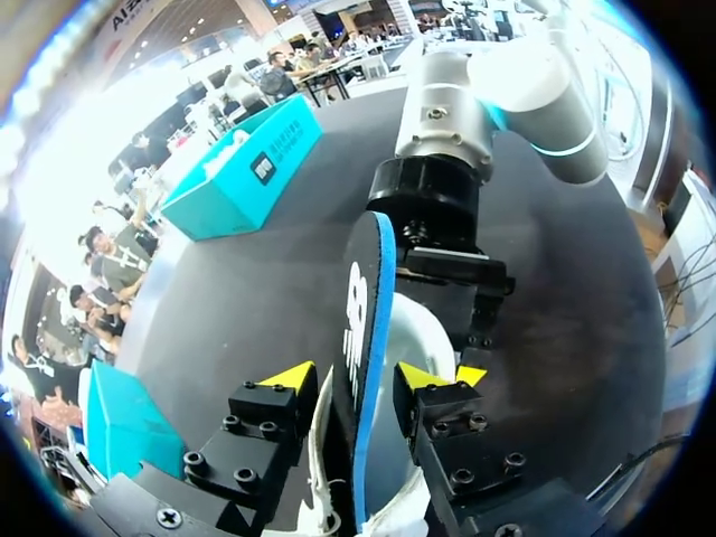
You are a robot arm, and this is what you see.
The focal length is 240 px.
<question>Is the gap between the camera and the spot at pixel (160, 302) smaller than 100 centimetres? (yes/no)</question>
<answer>Yes.</answer>
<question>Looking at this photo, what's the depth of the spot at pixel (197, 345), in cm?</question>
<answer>32.4 centimetres.</answer>
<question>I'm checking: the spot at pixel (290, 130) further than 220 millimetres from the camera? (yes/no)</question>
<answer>Yes.</answer>
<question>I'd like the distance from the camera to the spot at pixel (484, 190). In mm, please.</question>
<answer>278 millimetres.</answer>
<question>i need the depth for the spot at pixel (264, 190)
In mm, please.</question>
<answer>411 millimetres.</answer>
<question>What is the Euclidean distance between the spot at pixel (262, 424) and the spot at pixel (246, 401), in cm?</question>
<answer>1.1 centimetres.</answer>
